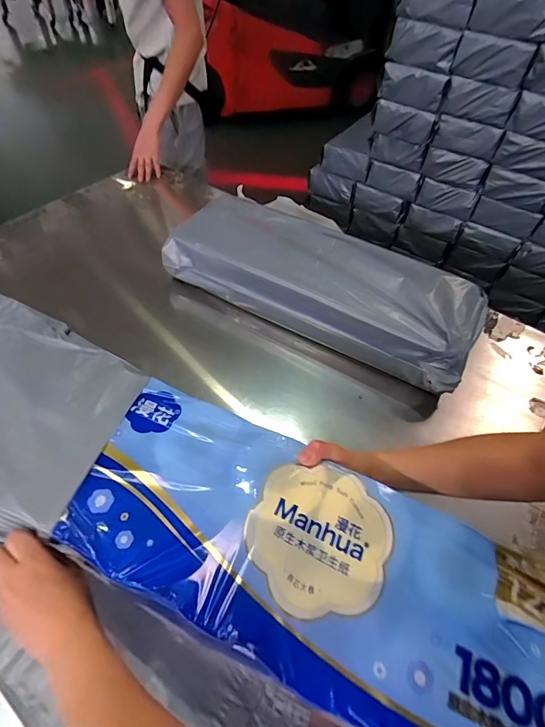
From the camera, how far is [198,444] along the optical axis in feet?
1.44

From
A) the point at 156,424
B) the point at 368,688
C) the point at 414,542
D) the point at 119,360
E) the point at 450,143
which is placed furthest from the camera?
the point at 450,143

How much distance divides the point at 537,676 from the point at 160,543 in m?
0.36

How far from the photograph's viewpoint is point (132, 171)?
44.20 inches

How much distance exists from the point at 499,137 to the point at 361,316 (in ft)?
3.84

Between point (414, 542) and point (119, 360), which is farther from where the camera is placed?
point (119, 360)

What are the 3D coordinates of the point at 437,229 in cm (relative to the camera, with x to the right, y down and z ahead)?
(70.2, -57.5, 161.7)

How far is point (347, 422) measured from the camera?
0.71m

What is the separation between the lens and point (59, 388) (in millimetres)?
473

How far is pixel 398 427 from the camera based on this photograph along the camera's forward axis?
0.69m

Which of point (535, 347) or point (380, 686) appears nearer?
point (380, 686)

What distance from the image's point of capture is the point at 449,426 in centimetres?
67.7

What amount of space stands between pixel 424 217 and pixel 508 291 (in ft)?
1.54

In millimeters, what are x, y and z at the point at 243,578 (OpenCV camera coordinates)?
(-27, 200, 367)

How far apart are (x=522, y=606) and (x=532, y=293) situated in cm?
153.3

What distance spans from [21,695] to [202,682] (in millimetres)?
188

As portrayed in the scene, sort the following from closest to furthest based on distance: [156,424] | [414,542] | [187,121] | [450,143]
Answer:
[414,542], [156,424], [187,121], [450,143]

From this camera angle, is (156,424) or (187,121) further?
(187,121)

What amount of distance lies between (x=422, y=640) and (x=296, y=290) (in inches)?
20.54

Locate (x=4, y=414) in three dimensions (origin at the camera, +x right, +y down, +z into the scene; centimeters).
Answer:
(-31.1, 5.9, 45.1)

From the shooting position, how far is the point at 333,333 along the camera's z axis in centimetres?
70.3

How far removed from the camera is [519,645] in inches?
14.44

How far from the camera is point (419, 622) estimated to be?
367 mm
